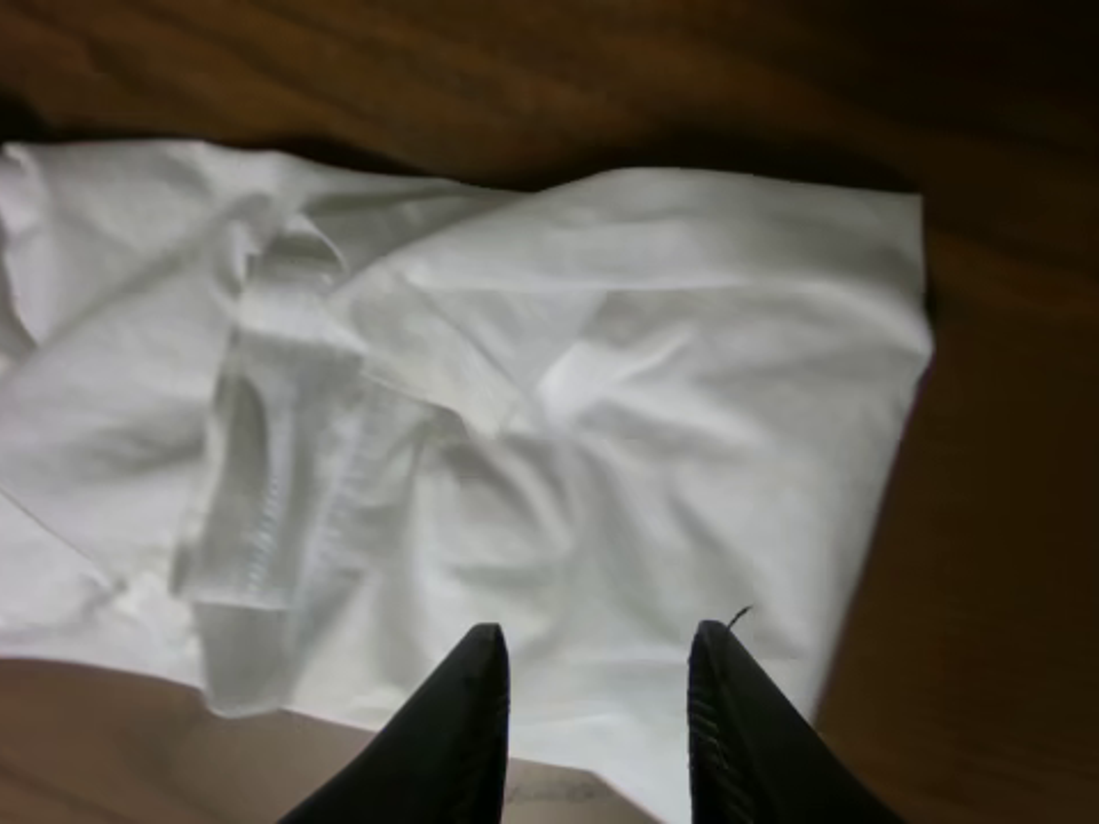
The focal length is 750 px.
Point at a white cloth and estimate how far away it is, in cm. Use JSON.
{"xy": [440, 401], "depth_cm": 23.0}
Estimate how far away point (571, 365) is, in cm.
22.6
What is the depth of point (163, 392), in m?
0.24
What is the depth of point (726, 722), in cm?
7.1
